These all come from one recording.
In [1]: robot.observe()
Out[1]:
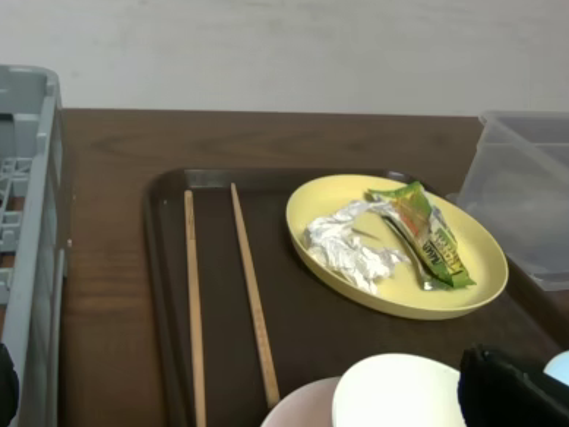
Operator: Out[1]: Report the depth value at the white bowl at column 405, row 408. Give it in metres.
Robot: roughly 0.198 m
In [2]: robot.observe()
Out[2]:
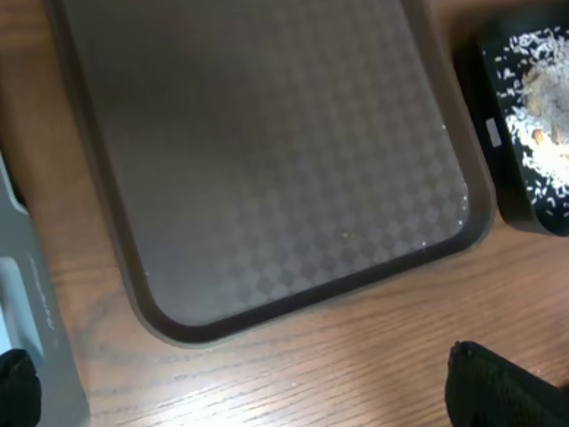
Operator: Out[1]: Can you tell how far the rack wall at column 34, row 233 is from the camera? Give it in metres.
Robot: roughly 0.213 m
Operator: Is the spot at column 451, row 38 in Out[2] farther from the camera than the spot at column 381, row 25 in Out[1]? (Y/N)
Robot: N
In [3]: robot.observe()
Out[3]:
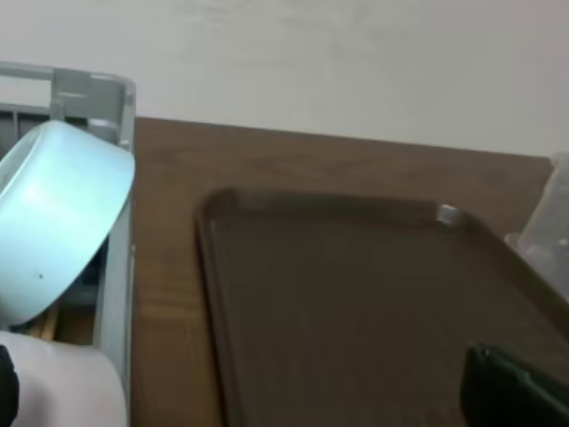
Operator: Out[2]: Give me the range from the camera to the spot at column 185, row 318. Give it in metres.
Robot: roughly 0.346 m
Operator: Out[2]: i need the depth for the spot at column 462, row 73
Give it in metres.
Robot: roughly 0.423 m
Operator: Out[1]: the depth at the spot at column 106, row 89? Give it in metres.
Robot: roughly 0.562 m
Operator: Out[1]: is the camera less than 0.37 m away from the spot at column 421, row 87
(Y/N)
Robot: N
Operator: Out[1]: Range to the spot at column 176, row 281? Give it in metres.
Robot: roughly 0.345 m
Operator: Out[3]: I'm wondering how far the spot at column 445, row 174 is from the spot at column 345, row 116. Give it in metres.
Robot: roughly 0.150 m
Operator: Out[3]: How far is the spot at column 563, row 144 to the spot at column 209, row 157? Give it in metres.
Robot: roughly 0.566 m
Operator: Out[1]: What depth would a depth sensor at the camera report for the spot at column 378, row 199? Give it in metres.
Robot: roughly 0.472 m
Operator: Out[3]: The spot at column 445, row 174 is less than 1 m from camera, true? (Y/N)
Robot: Y
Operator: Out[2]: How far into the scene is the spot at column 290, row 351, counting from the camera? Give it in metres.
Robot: roughly 0.365 m
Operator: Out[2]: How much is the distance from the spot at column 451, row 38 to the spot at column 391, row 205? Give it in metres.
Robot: roughly 0.162 m
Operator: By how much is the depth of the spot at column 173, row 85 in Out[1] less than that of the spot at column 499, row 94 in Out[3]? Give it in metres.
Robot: 0.107 m
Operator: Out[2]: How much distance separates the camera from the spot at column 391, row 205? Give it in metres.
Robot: roughly 0.397 m
